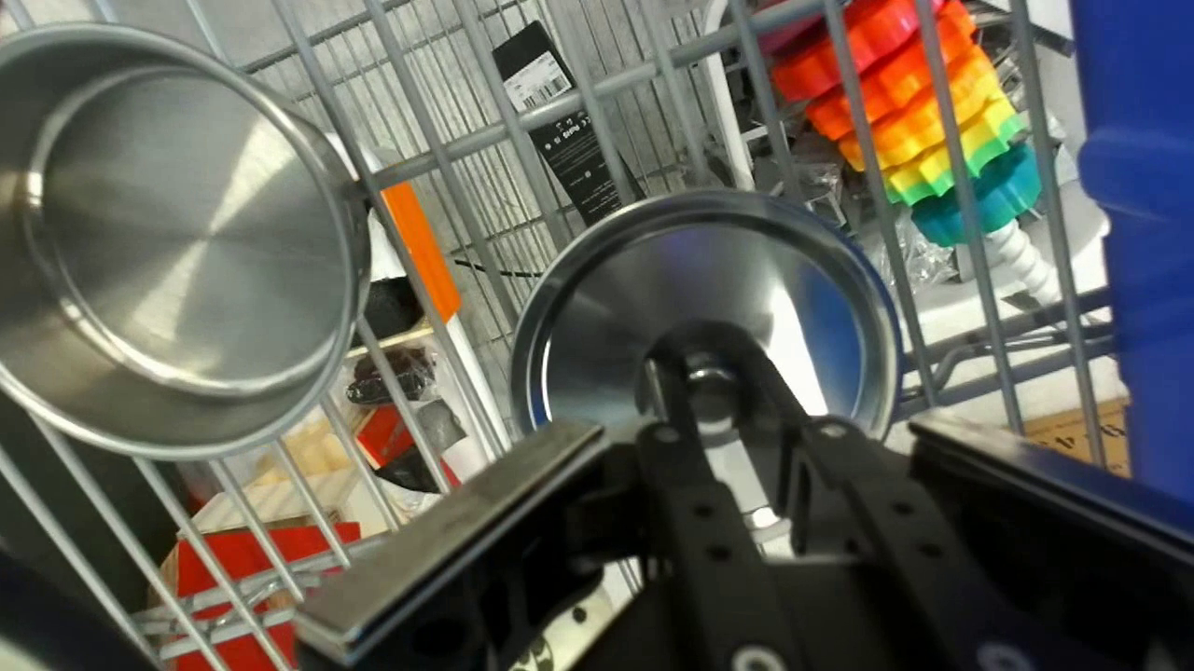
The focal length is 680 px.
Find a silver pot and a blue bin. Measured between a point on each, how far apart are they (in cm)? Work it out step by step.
Silver pot: at (177, 241), depth ≈ 17.6 cm
Blue bin: at (1146, 280), depth ≈ 19.4 cm
Offset in the image plane ≈ 26.4 cm
Depth offset = 19.4 - 17.6 = 1.8 cm
Straight-line distance = sqrt(offset in the image plane^2 + depth offset^2) = sqrt(26.4^2 + 1.8^2) = 26.5 cm
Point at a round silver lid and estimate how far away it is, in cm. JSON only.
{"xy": [605, 308], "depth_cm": 18.6}
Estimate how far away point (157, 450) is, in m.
0.171
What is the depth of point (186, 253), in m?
0.177
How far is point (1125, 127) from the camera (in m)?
0.178
